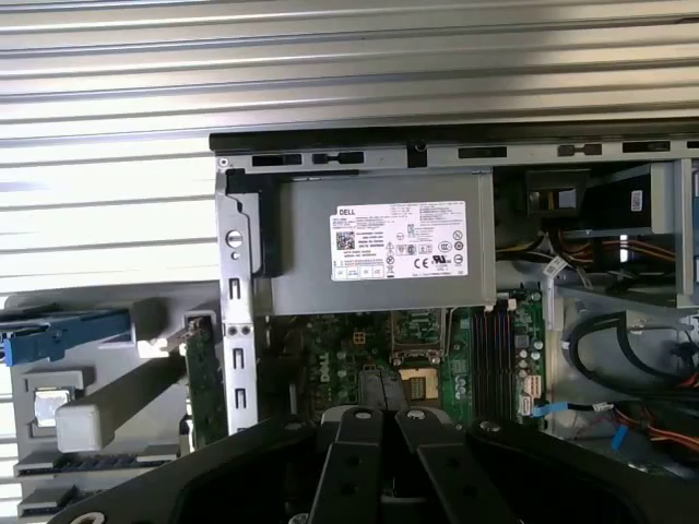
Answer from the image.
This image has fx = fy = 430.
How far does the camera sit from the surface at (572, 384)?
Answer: 41.2 centimeters.
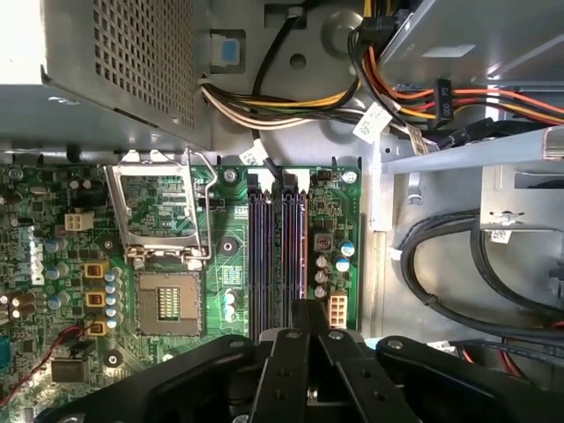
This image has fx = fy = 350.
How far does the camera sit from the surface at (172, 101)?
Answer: 14.5 centimeters.
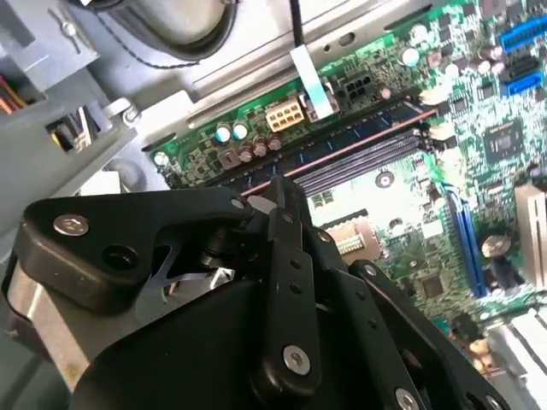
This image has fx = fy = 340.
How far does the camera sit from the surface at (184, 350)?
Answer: 6.2 centimeters.
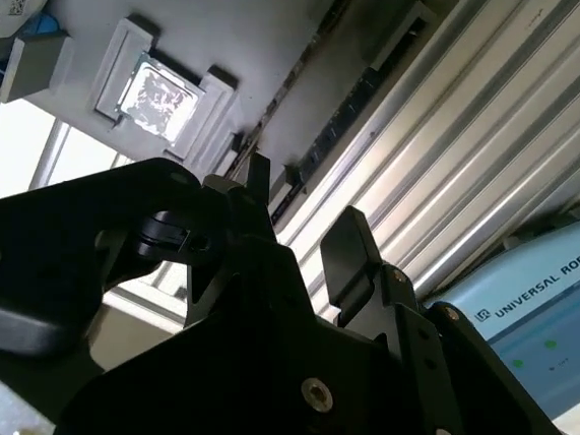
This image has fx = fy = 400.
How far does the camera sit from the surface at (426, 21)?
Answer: 18.7 centimeters.
